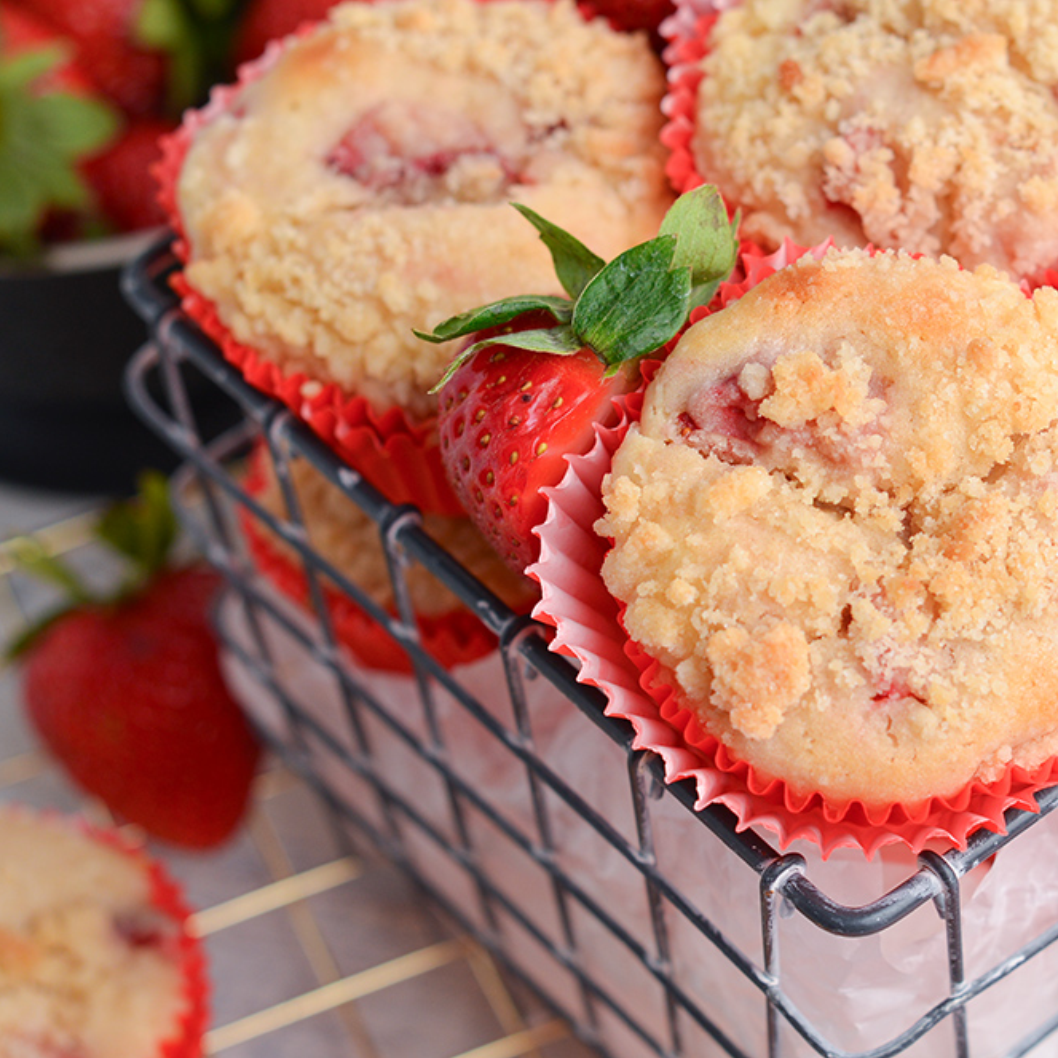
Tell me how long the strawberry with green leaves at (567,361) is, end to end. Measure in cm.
4.5
